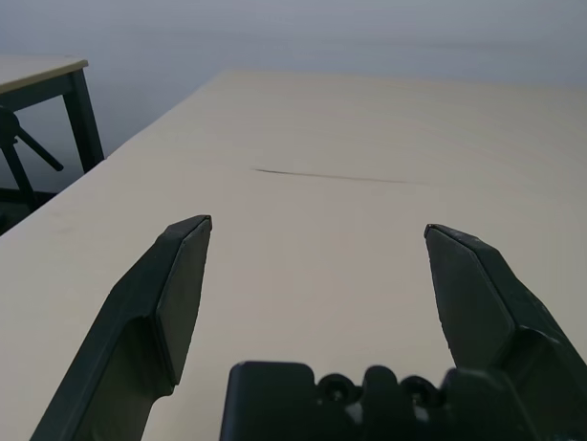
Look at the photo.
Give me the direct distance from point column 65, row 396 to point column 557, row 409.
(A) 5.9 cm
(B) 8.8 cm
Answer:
B
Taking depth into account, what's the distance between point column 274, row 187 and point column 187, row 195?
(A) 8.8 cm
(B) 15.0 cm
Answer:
A
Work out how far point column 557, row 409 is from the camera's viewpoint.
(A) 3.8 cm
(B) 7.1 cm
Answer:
B
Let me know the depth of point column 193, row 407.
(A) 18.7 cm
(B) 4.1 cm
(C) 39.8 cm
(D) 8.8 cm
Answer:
A
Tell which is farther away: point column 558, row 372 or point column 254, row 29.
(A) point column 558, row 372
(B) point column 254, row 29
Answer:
B
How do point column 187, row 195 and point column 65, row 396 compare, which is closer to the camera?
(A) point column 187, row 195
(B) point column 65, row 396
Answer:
B
